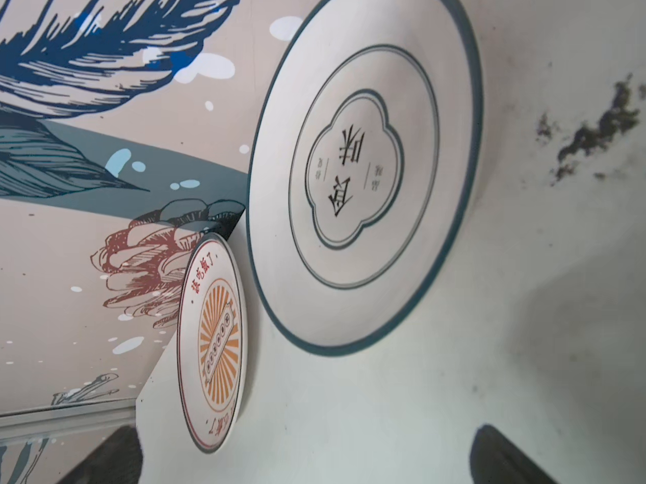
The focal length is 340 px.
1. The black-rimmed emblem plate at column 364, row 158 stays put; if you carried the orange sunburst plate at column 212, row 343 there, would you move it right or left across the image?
Right.
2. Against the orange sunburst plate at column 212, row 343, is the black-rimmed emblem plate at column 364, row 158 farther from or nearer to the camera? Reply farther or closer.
Closer.
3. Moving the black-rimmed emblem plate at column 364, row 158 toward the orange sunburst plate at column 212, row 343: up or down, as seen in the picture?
Down.
